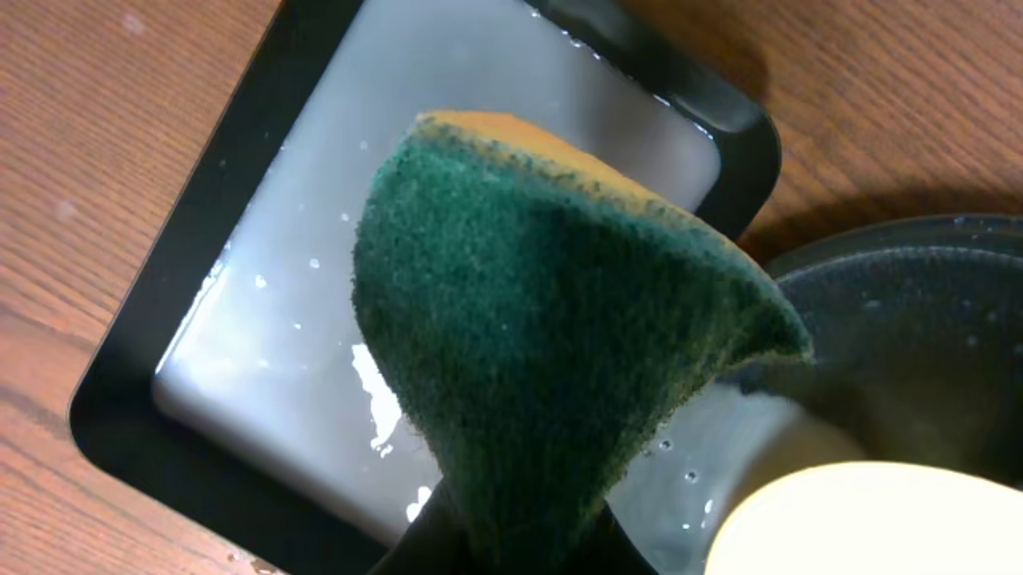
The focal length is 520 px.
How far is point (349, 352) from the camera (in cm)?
25.1
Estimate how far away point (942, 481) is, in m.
0.248
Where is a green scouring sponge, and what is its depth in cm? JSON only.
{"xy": [560, 302], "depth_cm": 6.3}
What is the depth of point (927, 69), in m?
0.224
